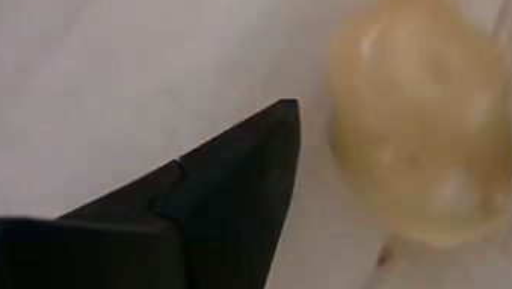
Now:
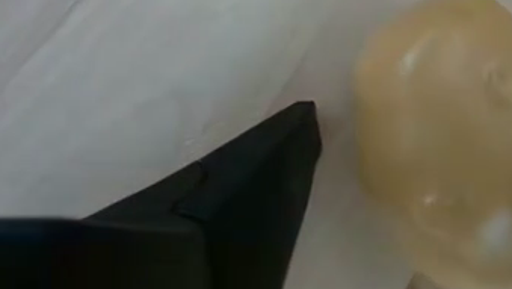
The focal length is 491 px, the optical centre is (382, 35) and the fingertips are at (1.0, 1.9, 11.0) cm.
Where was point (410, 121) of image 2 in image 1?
[370, 100]
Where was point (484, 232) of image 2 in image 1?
[439, 189]
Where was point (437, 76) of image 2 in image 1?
[391, 56]
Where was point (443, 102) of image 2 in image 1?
[396, 77]
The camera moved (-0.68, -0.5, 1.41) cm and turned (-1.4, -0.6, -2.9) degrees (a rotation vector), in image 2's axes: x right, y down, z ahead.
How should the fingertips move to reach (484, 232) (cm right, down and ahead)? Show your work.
In image 1: (439, 189)
Lens distortion: small
With the camera's turn undone = (439, 189) rotated by (1.4, 0.6, 2.9) degrees = (436, 179)
Disparity in y = 179 - 232 = -53 px
Pixels from centre = 179 - 35 = 144 px
Depth = (focal length × move down - pixels from centre × move ahead) / disparity = (491 × (-0.5) - 144 × 1.41) / (-53) = (-245.5 - 203.04) / (-53) = -448.54 / (-53) = 8.5 cm
Right of the camera = (x - centre x) × depth / focal length = (484 - 382) × 8.5 / 491 = 1.8 cm
Down from the camera = (y - centre y) × depth / focal length = (232 - 35) × 8.5 / 491 = 3.4 cm
Offset = (right, down, depth) - fingertips = (1.8, 3.4, 8.5) - (1.0, 1.9, 11.0) = (0.8, 1.5, -2.5) cm
Would the fingertips close on that exact spot? maybe
